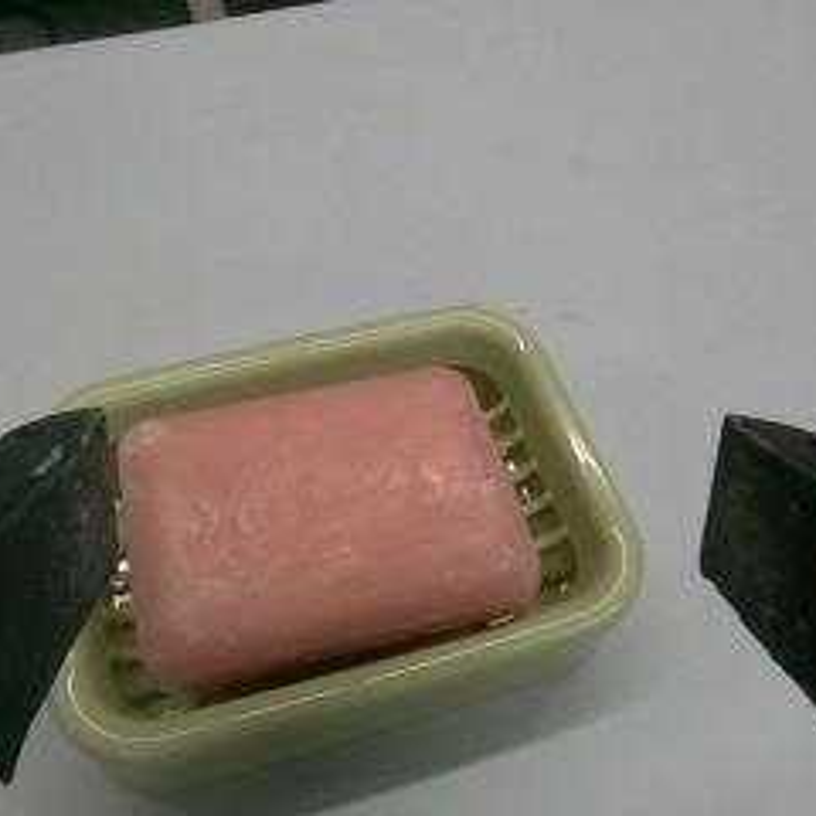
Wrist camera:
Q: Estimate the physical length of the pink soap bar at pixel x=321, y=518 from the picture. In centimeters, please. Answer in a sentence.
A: Measured end to end, the pink soap bar at pixel x=321, y=518 is approximately 7.3 cm.
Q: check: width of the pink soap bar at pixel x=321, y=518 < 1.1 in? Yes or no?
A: no
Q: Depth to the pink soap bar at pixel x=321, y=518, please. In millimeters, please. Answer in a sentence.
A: The pink soap bar at pixel x=321, y=518 is at a depth of 140 mm.
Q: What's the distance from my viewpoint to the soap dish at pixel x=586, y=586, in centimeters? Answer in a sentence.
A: The distance between the lens and the soap dish at pixel x=586, y=586 is 15.1 cm.
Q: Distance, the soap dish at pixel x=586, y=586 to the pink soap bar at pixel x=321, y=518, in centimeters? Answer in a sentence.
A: The distance of the soap dish at pixel x=586, y=586 from the pink soap bar at pixel x=321, y=518 is about 5.7 cm.
